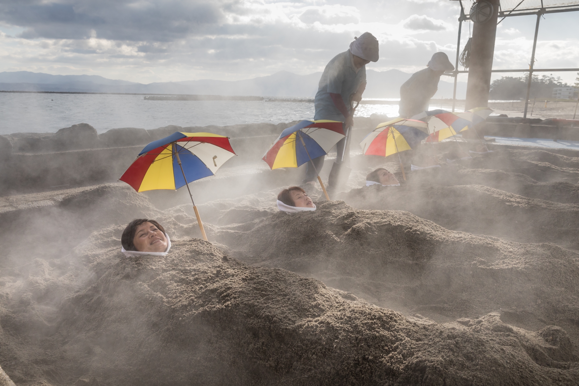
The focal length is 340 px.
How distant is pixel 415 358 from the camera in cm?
157

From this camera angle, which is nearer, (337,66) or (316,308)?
(316,308)

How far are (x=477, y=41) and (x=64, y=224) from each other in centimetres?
1127

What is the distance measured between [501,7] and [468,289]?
1149cm

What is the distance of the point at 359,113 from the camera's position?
1826 inches

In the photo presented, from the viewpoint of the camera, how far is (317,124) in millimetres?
4270

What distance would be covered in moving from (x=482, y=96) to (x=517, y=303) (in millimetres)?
9668

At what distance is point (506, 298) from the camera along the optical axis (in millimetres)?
2387

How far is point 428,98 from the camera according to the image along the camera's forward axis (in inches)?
270

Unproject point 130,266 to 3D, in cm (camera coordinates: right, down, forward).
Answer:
(-115, 54, 249)

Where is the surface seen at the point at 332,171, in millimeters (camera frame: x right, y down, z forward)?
(731, -369, 5832)

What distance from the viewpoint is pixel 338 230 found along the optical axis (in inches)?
131

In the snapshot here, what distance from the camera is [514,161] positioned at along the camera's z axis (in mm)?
6871

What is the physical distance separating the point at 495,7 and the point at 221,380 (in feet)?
39.1

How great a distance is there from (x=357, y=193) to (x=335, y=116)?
4.02 ft

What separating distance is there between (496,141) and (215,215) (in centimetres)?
892

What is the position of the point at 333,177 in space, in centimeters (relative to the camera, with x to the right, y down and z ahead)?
(75, -27, 581)

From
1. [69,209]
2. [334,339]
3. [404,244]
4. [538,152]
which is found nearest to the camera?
[334,339]

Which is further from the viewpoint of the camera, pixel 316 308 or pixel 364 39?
pixel 364 39

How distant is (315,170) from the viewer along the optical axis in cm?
457

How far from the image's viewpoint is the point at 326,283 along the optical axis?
9.09 feet

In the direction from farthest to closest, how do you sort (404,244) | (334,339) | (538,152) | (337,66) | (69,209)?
(538,152) > (337,66) > (69,209) > (404,244) > (334,339)

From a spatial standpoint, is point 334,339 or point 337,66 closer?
point 334,339
